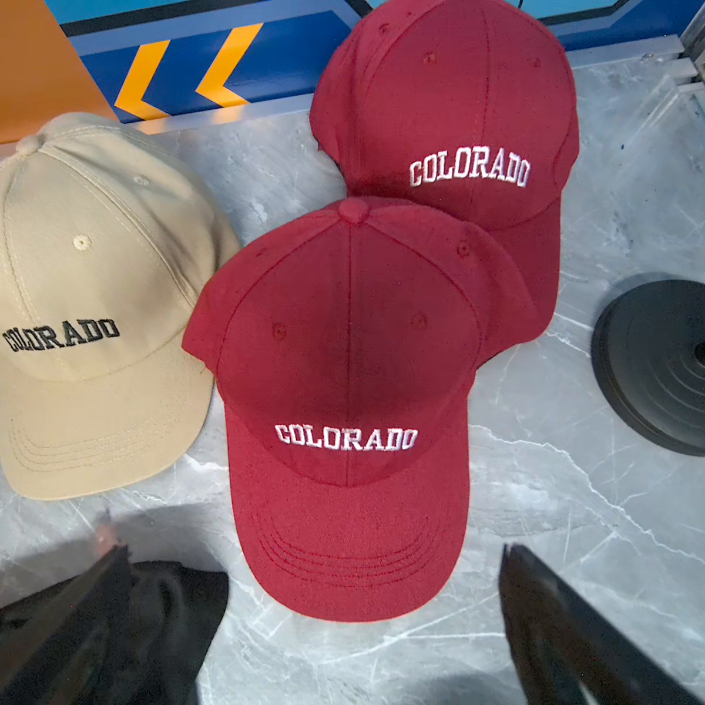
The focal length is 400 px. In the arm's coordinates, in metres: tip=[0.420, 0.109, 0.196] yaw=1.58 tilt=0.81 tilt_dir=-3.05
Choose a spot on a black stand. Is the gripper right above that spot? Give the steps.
Black stand: at (691, 366)
Going straight down, the gripper lands at: (341, 526)
Gap right in the picture ≈ 0.231 m
Gap up in the picture ≈ 0.093 m
Picture right, in the arm's axes = (cos(yaw), sin(yaw)) = (cos(1.58), sin(1.58)) = (-0.009, 1.000)
Picture up, in the arm's axes = (-sin(yaw), cos(yaw)) = (-1.000, -0.009)
Move = gap right × picture right + gap up × picture up = 0.231 × (-0.009, 1.000) + 0.093 × (-1.000, -0.009) = (-0.095, 0.230) m
New position = tip + move = (0.420, 0.109) + (-0.095, 0.230) = (0.325, 0.339) m
Distance to move = √((-0.095)² + 0.230²) = 0.249 m
Lined up (within 0.02 m)? 0.249 ≥ 0.02, so no
